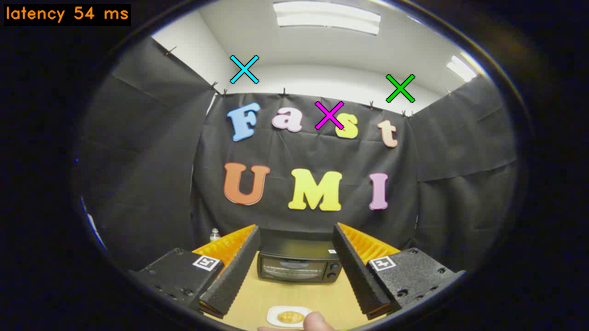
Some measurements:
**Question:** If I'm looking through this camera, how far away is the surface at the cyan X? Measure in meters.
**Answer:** 1.7 m

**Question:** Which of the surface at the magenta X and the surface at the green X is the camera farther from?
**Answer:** the surface at the green X

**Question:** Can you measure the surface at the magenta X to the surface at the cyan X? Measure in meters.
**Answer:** 1.8 m

